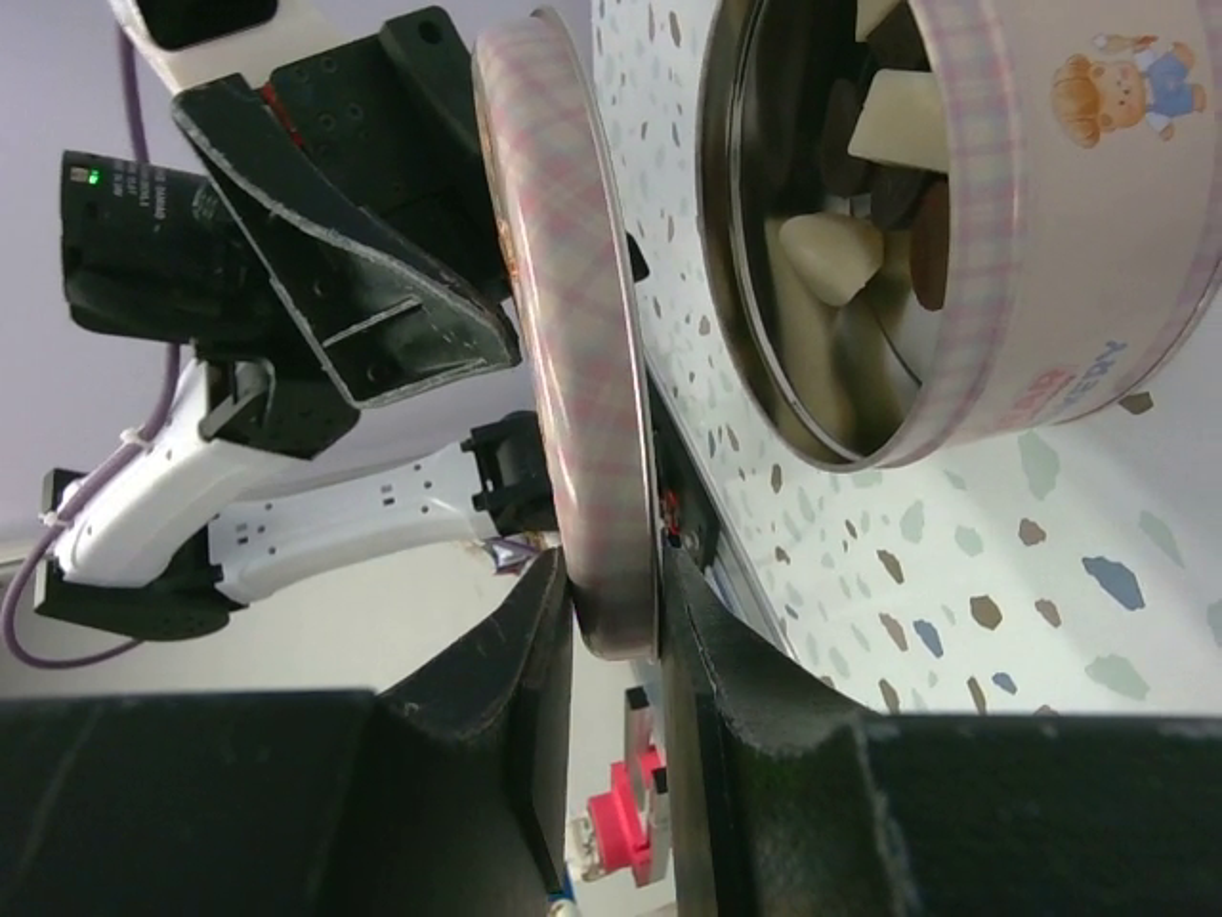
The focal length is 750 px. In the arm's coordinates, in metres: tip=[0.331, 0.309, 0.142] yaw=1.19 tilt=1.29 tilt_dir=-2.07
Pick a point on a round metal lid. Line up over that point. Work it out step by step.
Round metal lid: at (541, 128)
Spot straight below the gripper: (1157, 438)
Offset right in the picture ≈ -0.018 m
Offset up in the picture ≈ 0.078 m
Picture right, in the arm's axes = (cos(yaw), sin(yaw)) = (cos(1.19), sin(1.19)) = (0.372, 0.928)
Picture up, in the arm's axes = (-sin(yaw), cos(yaw)) = (-0.928, 0.372)
Move = offset right × picture right + offset up × picture up = -0.018 × (0.372, 0.928) + 0.078 × (-0.928, 0.372) = (-0.079, 0.012) m
Goal = tip + move = (0.331, 0.309) + (-0.079, 0.012) = (0.252, 0.321) m
Distance to move = √((-0.079)² + 0.012²) = 0.080 m
Already lined up (within 0.02 m)? 0.080 ≥ 0.02, so no
